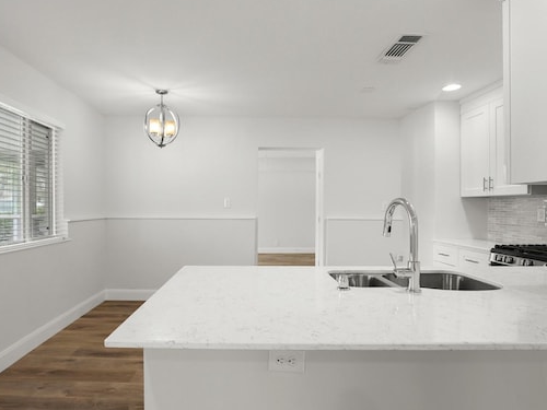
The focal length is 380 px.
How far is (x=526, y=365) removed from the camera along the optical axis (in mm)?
1272

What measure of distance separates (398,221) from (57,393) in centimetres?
426

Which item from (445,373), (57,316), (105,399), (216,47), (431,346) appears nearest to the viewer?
(431,346)

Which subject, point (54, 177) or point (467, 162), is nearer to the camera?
point (54, 177)

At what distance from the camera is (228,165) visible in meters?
4.98

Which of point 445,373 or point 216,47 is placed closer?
point 445,373

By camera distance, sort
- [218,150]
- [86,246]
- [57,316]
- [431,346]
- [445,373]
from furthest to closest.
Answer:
[218,150] > [86,246] > [57,316] > [445,373] > [431,346]

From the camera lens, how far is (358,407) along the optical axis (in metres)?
1.27

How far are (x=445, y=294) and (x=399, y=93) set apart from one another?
9.69ft

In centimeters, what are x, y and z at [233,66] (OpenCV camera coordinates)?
(-34, -115, 316)

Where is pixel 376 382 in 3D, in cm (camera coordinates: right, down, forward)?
(34, 58, 127)

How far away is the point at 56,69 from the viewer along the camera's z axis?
10.3 feet

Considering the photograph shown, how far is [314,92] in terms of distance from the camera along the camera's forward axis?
3.94 metres

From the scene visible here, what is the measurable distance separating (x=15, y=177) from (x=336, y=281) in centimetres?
278

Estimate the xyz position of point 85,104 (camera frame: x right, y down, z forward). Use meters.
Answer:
(-2.14, -1.14, 4.23)

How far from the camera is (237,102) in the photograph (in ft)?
14.1

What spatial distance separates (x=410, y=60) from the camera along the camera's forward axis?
310 cm

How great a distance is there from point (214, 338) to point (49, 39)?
2.59 metres

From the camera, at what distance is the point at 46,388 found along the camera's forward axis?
243cm

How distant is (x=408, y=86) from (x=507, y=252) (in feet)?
5.68

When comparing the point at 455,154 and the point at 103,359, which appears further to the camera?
the point at 455,154

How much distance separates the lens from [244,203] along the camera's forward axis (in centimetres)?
501

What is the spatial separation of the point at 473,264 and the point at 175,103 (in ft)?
11.4
